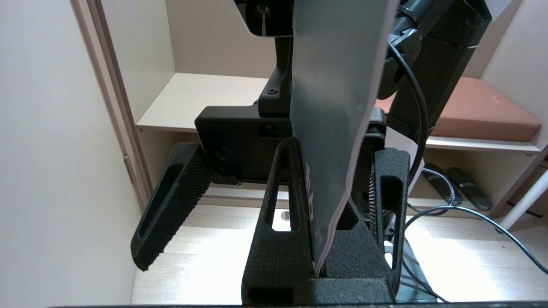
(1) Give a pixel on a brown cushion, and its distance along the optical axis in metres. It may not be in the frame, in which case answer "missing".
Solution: (471,111), 1.031 m
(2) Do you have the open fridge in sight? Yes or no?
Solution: No.
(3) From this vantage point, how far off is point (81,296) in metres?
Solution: 0.547 m.
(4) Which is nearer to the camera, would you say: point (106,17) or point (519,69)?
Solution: Point (106,17).
